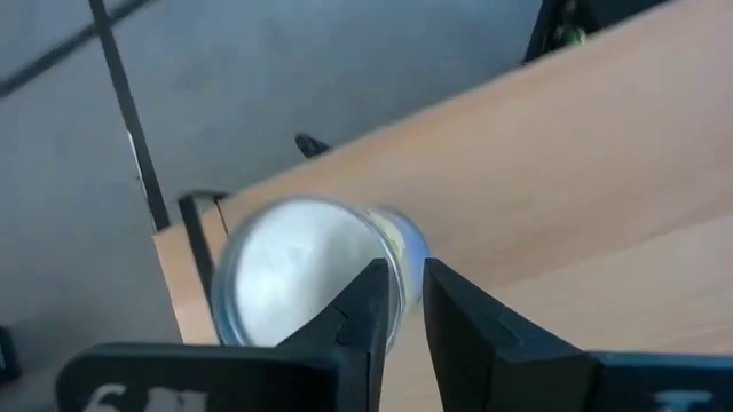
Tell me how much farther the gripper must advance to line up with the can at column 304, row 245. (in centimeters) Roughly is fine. 2 cm
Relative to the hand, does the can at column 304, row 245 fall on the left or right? left
